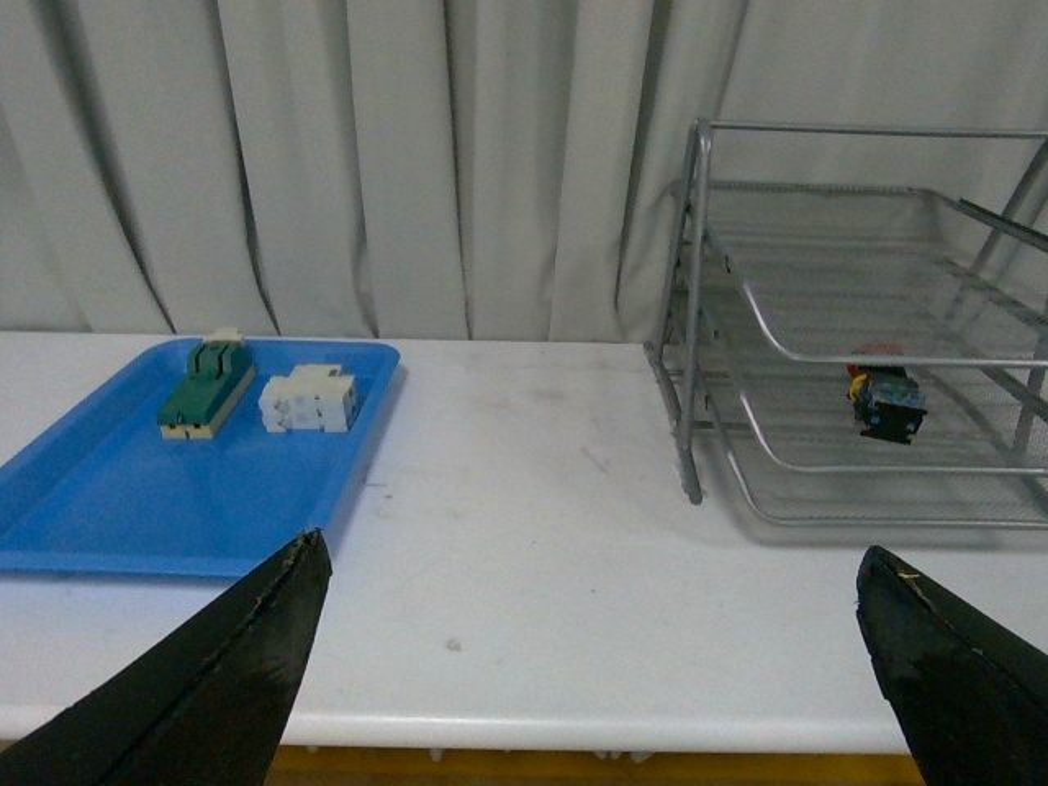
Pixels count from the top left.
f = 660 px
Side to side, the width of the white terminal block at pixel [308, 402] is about 8.3 cm.
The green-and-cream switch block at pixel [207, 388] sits 59.0 cm from the camera.
